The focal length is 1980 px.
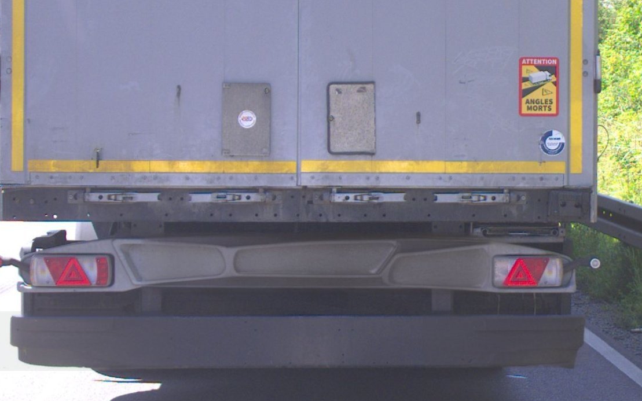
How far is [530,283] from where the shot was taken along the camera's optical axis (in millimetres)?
8498

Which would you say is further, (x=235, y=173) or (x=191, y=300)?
(x=191, y=300)

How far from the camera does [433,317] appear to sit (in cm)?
951

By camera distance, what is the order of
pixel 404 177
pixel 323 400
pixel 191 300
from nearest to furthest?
pixel 404 177, pixel 191 300, pixel 323 400

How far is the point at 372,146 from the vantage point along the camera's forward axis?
336 inches

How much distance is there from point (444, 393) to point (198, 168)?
8.53 ft

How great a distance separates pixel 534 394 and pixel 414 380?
72cm

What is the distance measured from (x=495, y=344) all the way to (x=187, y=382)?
9.08 ft

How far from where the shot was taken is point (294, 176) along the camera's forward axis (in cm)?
835

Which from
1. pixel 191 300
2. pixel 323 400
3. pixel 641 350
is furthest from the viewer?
pixel 641 350

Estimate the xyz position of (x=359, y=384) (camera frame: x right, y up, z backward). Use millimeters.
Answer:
(206, -984, -10728)

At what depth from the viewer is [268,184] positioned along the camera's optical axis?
838 centimetres

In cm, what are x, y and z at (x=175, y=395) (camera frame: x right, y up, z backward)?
(-75, -100, -1025)

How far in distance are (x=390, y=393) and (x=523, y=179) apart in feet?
7.97

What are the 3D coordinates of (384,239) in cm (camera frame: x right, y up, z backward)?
(38, -23, -1185)

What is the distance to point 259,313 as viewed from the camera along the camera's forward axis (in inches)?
375

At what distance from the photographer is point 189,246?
9.98m

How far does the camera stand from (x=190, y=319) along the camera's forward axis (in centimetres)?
924

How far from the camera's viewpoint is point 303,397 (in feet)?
33.8

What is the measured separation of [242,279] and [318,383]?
2220mm

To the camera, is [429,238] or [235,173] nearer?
[235,173]

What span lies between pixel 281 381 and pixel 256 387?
0.42 meters
